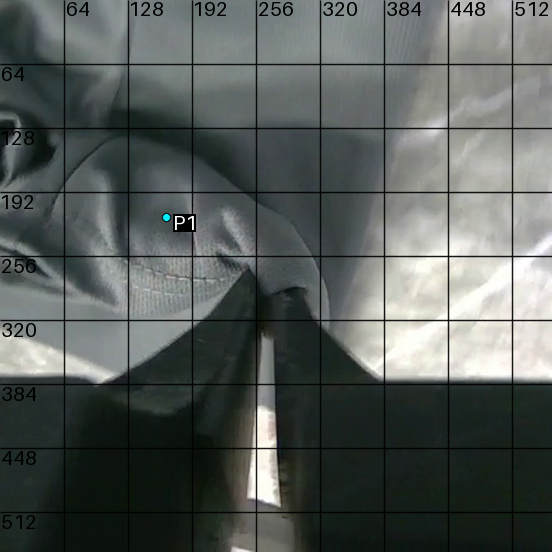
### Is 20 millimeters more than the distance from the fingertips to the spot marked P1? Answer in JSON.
{"result": false}

